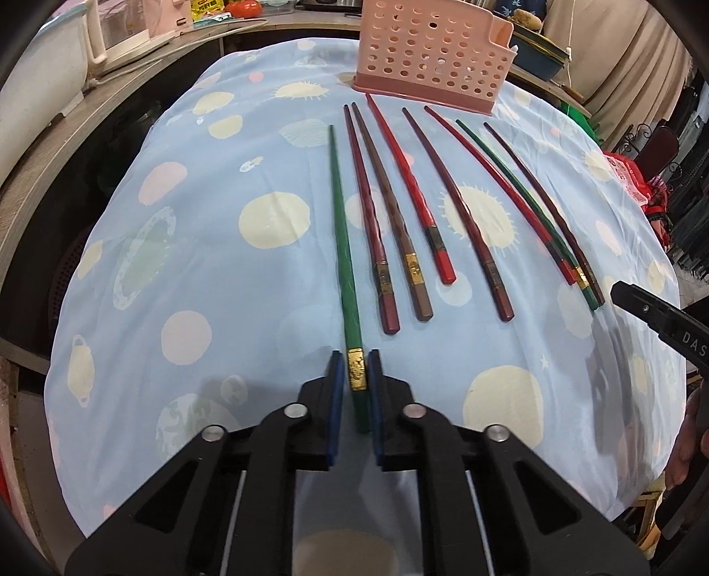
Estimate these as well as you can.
The segment joining the long green wooden chopstick at <344, 262> and pixel <214, 326> has a length of 3.1 in.
The scene depth at the long green wooden chopstick at <344, 262> is 6.0 in.
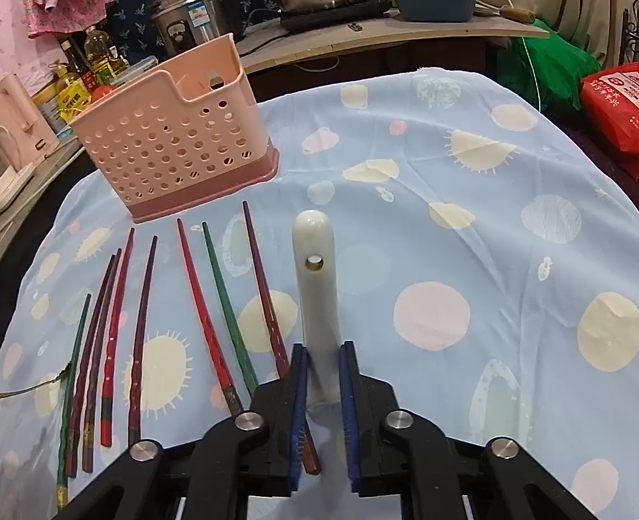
The segment joining pixel <169, 61> and the pink perforated plastic utensil basket at <178, 148> has a length of 3.9 in.
The scene depth at the pink perforated plastic utensil basket at <178, 148> is 11.7 in.
